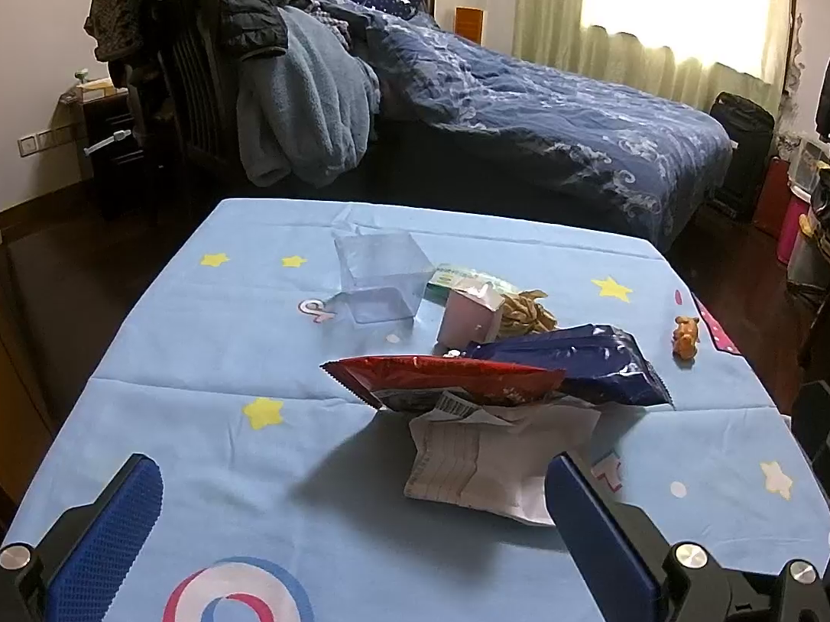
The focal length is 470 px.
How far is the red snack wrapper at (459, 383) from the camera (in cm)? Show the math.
True span ≈ 11.7 cm
Edges: (340, 383), (562, 383)
Span in the image = 562 − 340 = 222 px
Depth = focal length × true span / span in the image = 470 × 11.7 / 222 = 24.8 cm
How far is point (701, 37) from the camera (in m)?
1.979
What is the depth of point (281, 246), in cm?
46.8
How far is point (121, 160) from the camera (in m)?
1.592
